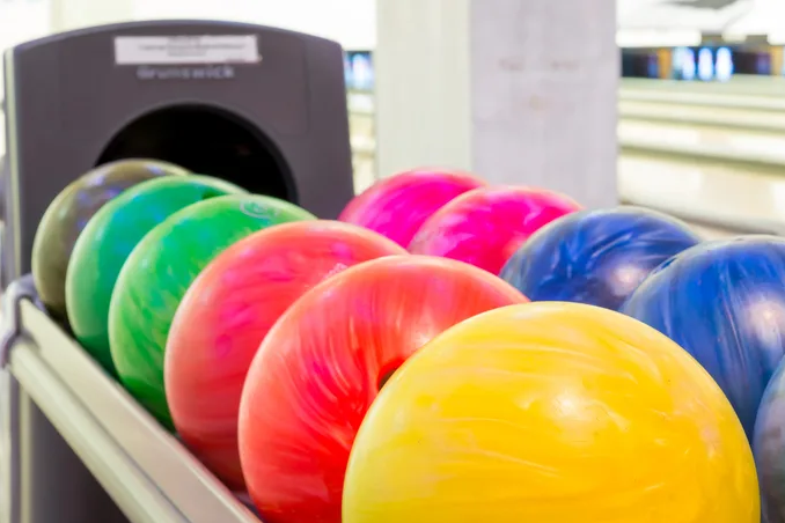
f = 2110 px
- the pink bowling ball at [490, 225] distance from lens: 1.9 m
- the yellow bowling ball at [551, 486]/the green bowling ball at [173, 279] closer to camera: The yellow bowling ball
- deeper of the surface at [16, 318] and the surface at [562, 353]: The surface at [16, 318]
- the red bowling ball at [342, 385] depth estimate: 1.4 m
